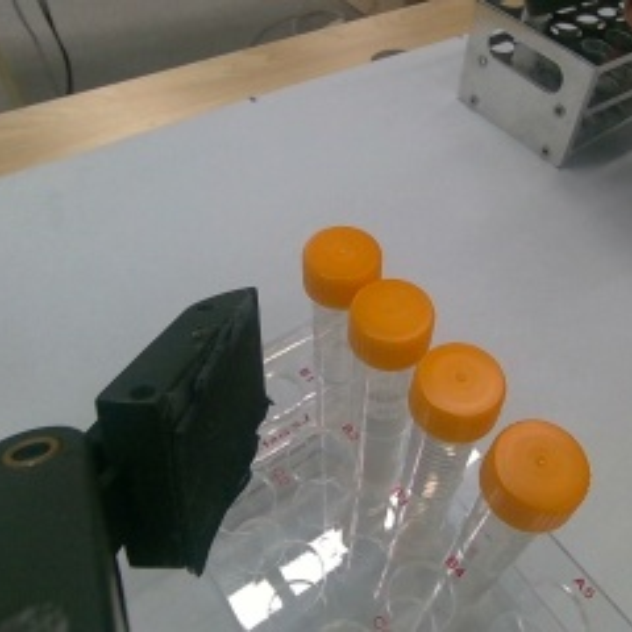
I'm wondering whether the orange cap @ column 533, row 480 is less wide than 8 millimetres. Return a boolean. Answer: false
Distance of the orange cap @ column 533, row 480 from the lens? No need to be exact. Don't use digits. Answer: one hundred twelve millimetres
